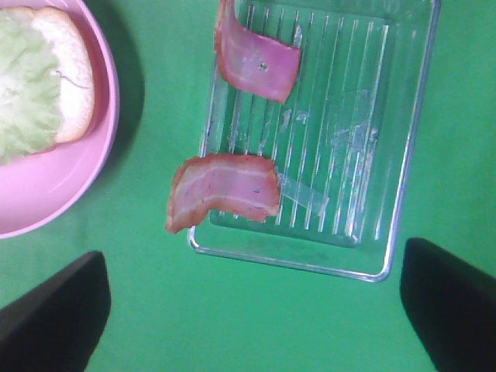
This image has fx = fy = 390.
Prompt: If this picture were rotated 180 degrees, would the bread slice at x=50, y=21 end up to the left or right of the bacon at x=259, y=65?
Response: Right.

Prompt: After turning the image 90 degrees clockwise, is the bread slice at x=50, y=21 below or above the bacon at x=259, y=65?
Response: Above.

